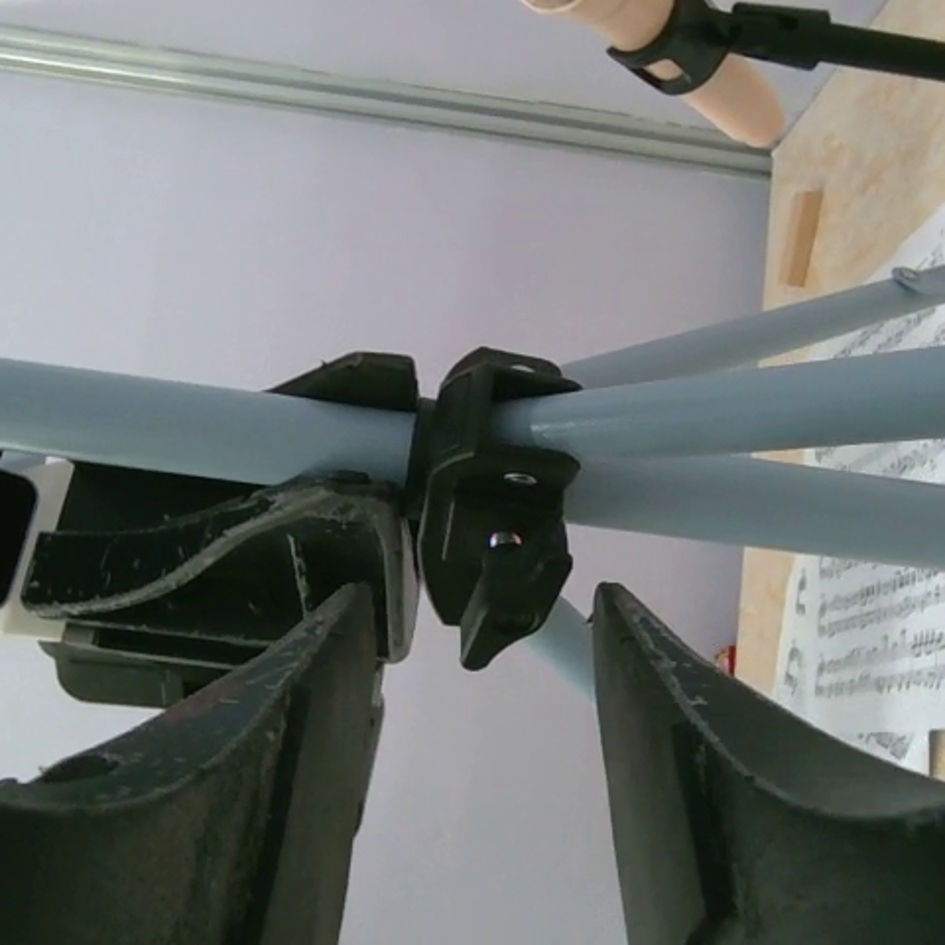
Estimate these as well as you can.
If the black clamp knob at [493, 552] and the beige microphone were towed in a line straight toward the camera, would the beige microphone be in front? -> no
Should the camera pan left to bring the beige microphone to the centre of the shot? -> no
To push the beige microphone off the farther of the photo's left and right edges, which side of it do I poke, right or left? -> right
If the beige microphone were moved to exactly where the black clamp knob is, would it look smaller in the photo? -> no
